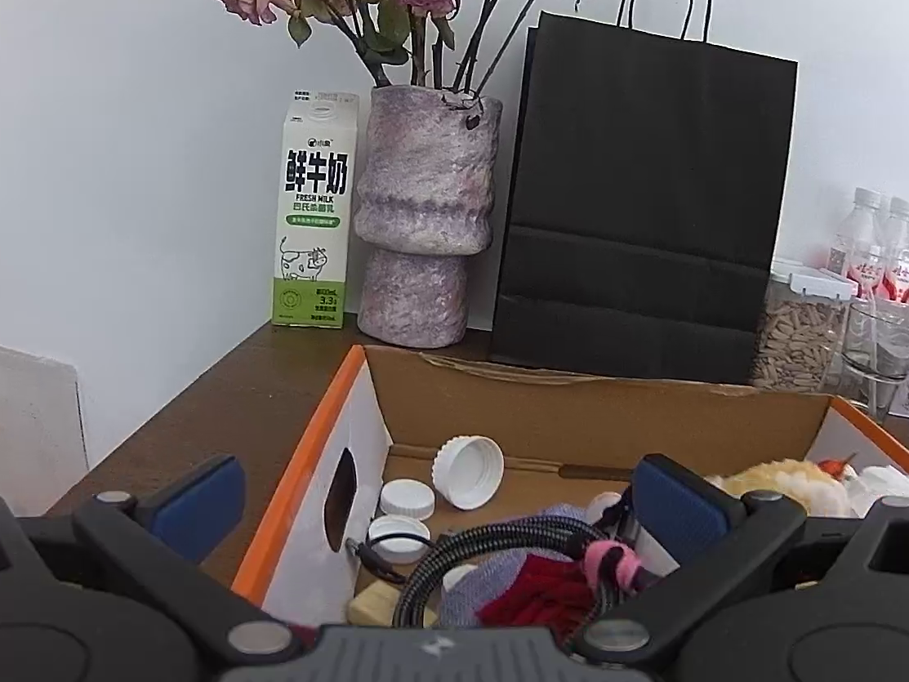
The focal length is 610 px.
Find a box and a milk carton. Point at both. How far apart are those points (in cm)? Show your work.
Box: at (574, 434), depth ≈ 37.5 cm
Milk carton: at (320, 129), depth ≈ 55.9 cm
Offset across the image ≈ 32.1 cm
Depth offset = 55.9 − 37.5 = 18.4 cm
Straight-line distance = √(offset across the image² + depth offset²) = √(32.1² + 18.4²) = 37.0 cm
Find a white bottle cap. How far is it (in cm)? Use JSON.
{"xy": [470, 464], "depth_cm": 33.2}
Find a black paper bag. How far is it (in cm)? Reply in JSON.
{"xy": [651, 154], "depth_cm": 52.0}
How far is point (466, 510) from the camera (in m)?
0.331
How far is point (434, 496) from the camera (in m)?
0.325
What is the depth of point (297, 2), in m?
0.456
